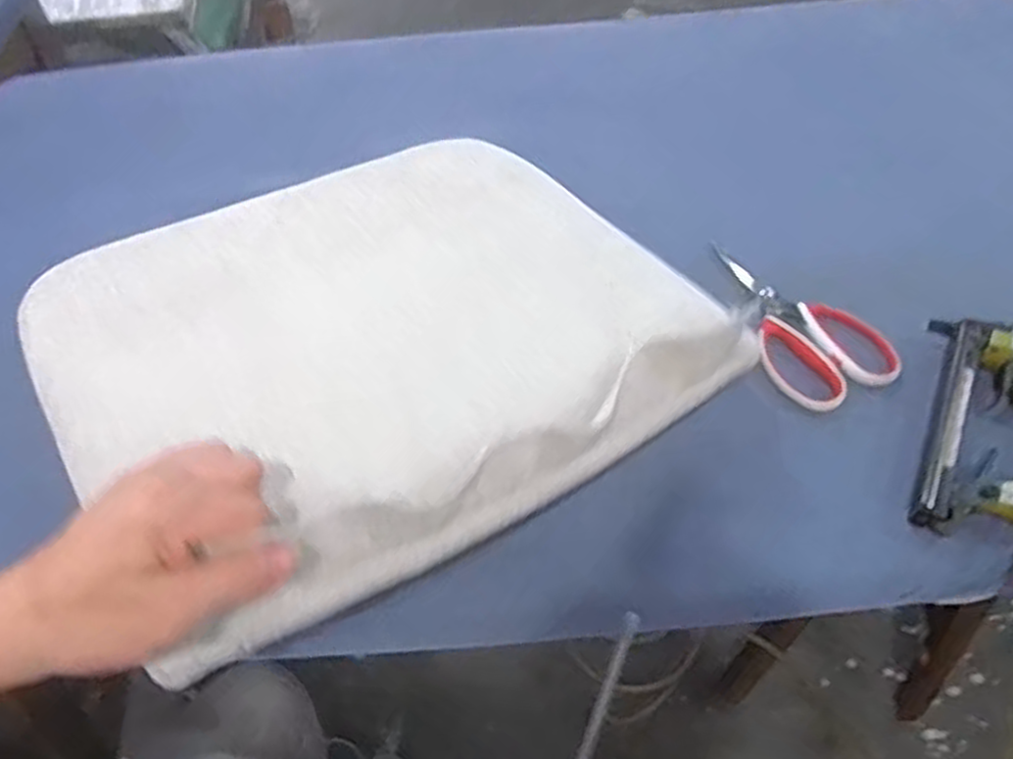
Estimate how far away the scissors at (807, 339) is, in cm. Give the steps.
Edges: (724, 269), (900, 358)
True size parallel to the image plane ≈ 16.2 cm
Size in the image = sqrt((900 - 724)^2 + (358 - 269)^2) = 197 px
Focal length ≈ 760 px
Distance = focal length * true size / size in the image = 760 * 16.2 / 197 = 62.5 cm
